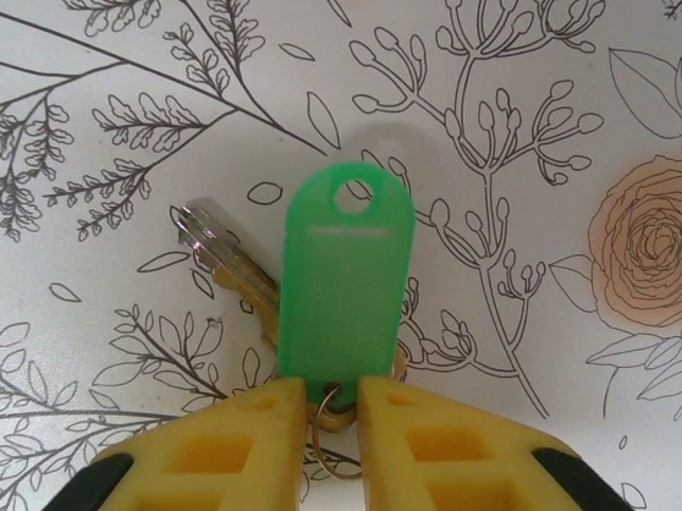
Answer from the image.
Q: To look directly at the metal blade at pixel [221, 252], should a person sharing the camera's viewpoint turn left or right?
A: Left.
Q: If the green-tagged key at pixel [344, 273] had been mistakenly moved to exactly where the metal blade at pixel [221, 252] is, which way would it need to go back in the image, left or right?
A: Right.
